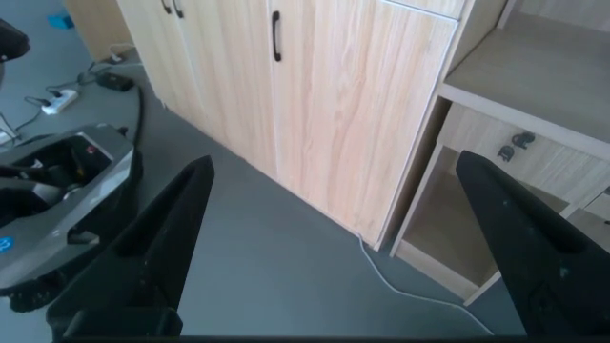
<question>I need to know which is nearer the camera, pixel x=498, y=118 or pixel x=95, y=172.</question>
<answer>Pixel x=498, y=118.</answer>
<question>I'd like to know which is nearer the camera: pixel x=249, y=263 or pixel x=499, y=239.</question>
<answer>Pixel x=499, y=239.</answer>
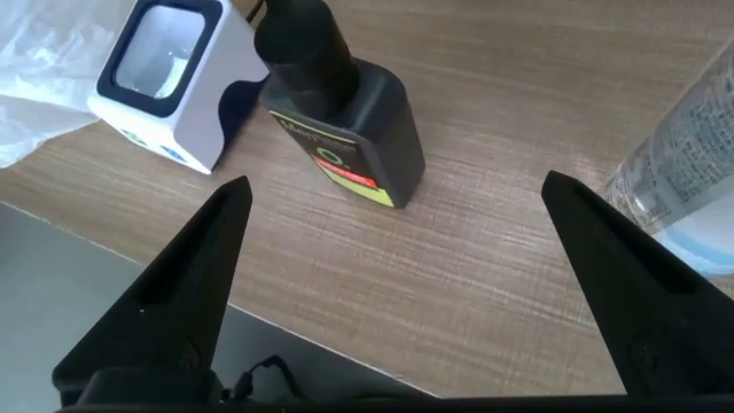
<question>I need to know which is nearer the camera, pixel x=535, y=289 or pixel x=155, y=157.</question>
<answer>Pixel x=535, y=289.</answer>
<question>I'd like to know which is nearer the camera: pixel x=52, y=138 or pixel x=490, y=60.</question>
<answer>Pixel x=490, y=60.</answer>
